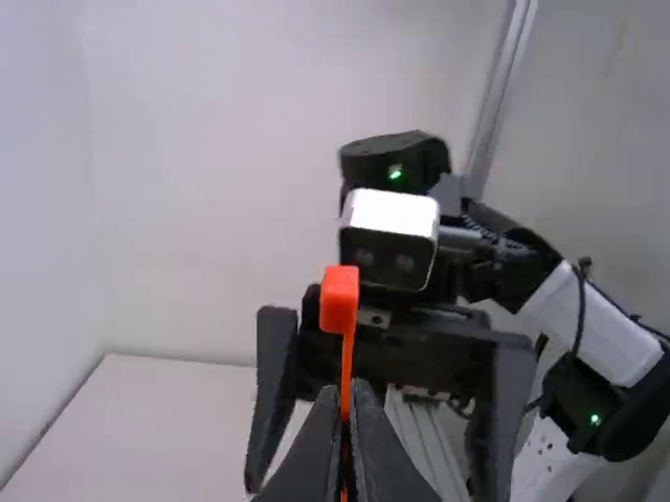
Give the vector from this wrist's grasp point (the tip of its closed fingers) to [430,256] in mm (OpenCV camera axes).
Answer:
(35, -34, 74)

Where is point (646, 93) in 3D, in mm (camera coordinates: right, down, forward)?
(622, -332, 833)

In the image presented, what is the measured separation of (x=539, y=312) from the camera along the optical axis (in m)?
0.329

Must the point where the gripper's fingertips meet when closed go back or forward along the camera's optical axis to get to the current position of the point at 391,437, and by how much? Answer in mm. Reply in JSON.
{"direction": "back", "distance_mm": 29}

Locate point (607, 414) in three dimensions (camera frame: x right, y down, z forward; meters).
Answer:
(0.251, 0.152, 0.385)

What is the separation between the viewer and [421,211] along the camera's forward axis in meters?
0.169

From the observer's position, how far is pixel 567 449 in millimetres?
411

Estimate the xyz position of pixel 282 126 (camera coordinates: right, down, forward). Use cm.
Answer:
(-12.5, -26.1, 82.7)

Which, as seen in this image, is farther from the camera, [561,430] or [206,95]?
[206,95]

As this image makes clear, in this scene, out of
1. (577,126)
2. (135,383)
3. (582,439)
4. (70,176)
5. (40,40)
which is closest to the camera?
(582,439)

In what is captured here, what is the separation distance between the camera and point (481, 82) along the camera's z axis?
817 millimetres

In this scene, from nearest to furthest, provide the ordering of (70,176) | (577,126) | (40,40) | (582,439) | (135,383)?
(582,439)
(40,40)
(70,176)
(577,126)
(135,383)

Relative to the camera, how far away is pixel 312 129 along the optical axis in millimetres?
834

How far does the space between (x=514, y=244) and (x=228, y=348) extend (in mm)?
880

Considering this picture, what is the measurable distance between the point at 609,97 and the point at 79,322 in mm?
1211

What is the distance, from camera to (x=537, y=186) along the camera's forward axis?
90.0 cm

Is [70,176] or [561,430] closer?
[561,430]

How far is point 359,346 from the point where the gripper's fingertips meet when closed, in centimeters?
11.7

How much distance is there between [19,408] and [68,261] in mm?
271

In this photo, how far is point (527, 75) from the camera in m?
0.805

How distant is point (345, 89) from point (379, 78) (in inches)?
2.72

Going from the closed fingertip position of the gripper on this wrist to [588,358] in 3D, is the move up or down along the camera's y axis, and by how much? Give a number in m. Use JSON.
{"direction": "down", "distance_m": 0.060}

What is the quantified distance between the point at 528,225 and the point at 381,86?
45.7cm

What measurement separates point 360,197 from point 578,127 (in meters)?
0.871

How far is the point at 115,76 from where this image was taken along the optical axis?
0.767 meters

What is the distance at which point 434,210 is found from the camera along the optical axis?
0.171 meters

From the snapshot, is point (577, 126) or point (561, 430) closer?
point (561, 430)
